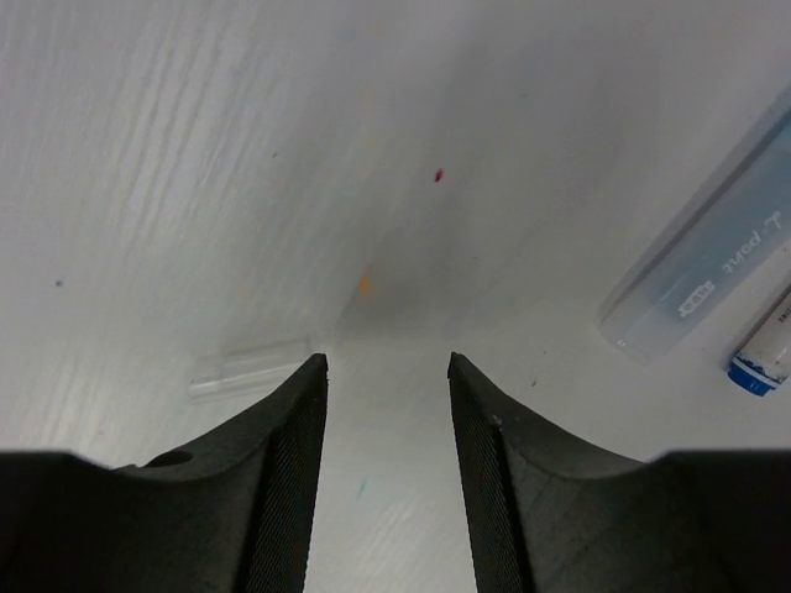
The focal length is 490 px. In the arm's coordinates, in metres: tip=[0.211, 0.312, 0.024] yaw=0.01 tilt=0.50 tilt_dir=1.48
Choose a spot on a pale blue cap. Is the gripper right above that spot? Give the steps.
Pale blue cap: at (703, 276)
Going straight down, the gripper lands at: (384, 344)
Error right in the picture ≈ 0.097 m
Error up in the picture ≈ 0.025 m
Picture right, in the arm's axes = (cos(yaw), sin(yaw)) = (cos(0.01), sin(0.01)) = (1.000, 0.010)
Picture up, in the arm's axes = (-sin(yaw), cos(yaw)) = (-0.010, 1.000)
Move = error right × picture right + error up × picture up = 0.097 × (1.000, 0.010) + 0.025 × (-0.010, 1.000) = (0.097, 0.026) m
Goal = tip + move = (0.211, 0.312) + (0.097, 0.026) = (0.308, 0.338) m
Length of the move = √(0.097² + 0.026²) = 0.100 m
Lined up (within 0.02 m)? 0.100 ≥ 0.02, so no
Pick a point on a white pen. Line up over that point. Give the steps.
White pen: at (765, 353)
Going straight down, the gripper lands at: (384, 344)
Error right in the picture ≈ 0.130 m
Error up in the picture ≈ -0.005 m
Picture right, in the arm's axes = (cos(yaw), sin(yaw)) = (cos(0.01), sin(0.01)) = (1.000, 0.010)
Picture up, in the arm's axes = (-sin(yaw), cos(yaw)) = (-0.010, 1.000)
Move = error right × picture right + error up × picture up = 0.130 × (1.000, 0.010) + (-0.005) × (-0.010, 1.000) = (0.130, -0.004) m
Goal = tip + move = (0.211, 0.312) + (0.130, -0.004) = (0.341, 0.308) m
Length of the move = √(0.130² + (-0.004)²) = 0.130 m
Lined up already (within 0.02 m)? 0.130 ≥ 0.02, so no
